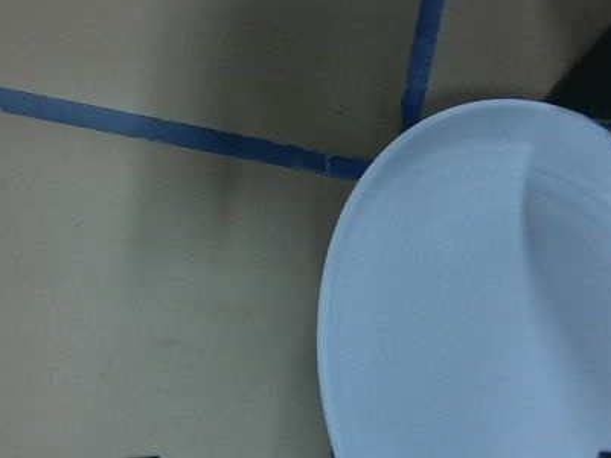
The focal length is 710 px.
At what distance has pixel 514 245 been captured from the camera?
28.9 cm

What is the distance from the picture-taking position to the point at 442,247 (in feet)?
0.913

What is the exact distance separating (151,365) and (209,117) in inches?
4.35

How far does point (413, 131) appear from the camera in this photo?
24.5 centimetres

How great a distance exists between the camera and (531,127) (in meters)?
0.274

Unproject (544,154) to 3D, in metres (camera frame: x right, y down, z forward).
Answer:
(0.096, -0.030, 0.282)

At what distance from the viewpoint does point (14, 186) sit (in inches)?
11.59

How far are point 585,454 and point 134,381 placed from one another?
0.193 metres

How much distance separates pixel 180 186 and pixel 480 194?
0.125m

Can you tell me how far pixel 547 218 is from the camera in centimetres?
28.9

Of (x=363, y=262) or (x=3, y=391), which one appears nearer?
(x=363, y=262)

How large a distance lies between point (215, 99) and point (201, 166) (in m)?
0.029

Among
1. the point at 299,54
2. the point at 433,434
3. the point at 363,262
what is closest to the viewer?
the point at 363,262

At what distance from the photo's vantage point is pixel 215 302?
0.309 m

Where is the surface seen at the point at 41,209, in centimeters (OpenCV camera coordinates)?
(-11.0, -0.8, 29.7)

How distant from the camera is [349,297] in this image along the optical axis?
0.834ft

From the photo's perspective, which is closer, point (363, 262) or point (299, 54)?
point (363, 262)

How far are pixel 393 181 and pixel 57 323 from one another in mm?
157

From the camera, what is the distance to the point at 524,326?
0.959ft

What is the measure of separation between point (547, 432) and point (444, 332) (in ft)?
0.206

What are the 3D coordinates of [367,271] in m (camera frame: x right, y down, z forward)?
(0.023, 0.016, 0.260)

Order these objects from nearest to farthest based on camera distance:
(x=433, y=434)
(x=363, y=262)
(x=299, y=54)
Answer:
(x=363, y=262), (x=433, y=434), (x=299, y=54)
